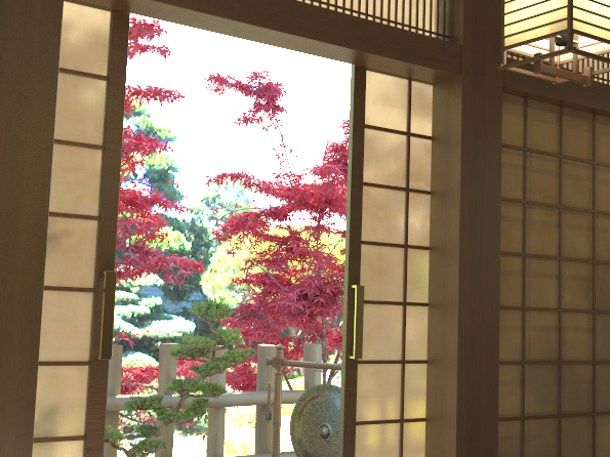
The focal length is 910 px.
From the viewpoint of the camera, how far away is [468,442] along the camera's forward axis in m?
3.85

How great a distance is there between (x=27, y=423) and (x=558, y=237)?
2672mm

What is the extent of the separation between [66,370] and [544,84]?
100 inches

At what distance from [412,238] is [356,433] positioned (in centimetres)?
88

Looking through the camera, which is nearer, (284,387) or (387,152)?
(387,152)

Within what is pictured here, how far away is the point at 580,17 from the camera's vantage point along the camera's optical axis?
2165 mm

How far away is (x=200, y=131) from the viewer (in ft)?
33.6

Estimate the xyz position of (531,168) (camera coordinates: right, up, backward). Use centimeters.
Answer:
(108, 29, -431)

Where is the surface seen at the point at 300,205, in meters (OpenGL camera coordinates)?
(-0.04, 0.20, -7.90)

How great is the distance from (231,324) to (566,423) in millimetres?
3826

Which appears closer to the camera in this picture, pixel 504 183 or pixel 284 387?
pixel 504 183

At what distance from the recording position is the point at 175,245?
1004 cm

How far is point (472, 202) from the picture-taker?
12.9ft

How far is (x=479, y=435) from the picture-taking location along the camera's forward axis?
12.8 ft

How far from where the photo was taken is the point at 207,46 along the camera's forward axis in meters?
10.3

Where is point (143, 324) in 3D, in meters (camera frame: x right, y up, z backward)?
(-1.74, -1.03, -9.83)

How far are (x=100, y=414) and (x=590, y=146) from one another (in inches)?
110

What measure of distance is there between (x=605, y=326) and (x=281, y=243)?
4333mm

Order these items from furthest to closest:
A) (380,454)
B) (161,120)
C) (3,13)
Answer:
(161,120)
(380,454)
(3,13)

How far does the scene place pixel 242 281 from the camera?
844cm

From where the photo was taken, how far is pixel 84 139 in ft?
10.4

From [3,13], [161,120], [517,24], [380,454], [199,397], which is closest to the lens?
[517,24]

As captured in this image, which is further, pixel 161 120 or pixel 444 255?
pixel 161 120
